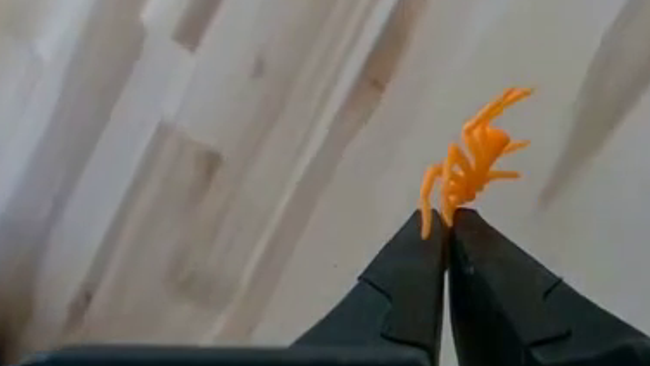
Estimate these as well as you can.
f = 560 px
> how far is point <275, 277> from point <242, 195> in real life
4.4 cm
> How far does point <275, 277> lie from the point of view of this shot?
28.6 cm
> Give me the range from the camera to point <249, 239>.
29.1 cm
